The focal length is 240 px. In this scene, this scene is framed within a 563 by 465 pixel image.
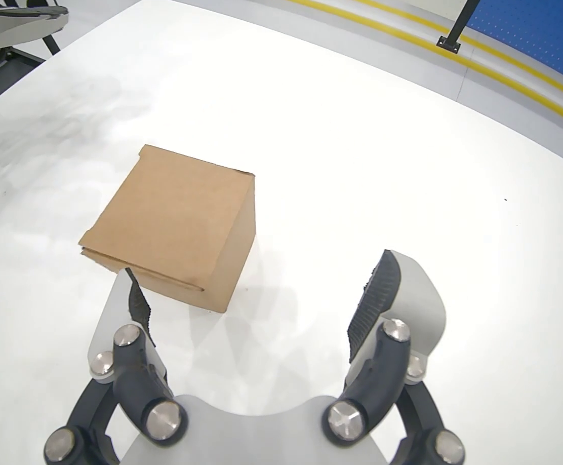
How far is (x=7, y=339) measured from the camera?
0.585 ft

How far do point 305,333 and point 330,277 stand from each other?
5.5 cm

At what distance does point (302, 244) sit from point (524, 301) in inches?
8.73

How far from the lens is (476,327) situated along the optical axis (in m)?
0.217

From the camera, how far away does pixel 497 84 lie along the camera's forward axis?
1420 millimetres

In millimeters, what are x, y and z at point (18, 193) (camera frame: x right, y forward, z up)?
(-290, 238, 44)

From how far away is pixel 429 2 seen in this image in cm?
141.4

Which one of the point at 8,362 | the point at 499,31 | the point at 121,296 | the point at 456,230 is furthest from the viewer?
the point at 499,31

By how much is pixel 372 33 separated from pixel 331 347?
1999 millimetres

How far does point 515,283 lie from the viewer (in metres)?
0.239

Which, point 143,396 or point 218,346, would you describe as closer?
point 143,396

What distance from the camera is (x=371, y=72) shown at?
0.368 m

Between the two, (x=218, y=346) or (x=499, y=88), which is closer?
(x=218, y=346)

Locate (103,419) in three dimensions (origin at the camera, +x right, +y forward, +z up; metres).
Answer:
(-0.055, 0.066, -0.057)

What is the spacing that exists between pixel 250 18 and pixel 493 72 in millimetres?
1559

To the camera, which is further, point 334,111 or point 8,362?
point 334,111

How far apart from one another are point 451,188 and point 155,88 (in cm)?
40.0

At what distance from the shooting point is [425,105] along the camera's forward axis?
0.345 metres

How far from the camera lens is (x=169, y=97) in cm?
31.9

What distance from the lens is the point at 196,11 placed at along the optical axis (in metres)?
0.416

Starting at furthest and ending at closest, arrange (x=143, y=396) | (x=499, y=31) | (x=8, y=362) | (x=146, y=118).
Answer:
(x=499, y=31), (x=146, y=118), (x=8, y=362), (x=143, y=396)

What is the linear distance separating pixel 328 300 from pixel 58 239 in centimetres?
26.7

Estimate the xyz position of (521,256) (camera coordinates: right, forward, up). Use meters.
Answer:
(0.250, 0.253, -0.025)
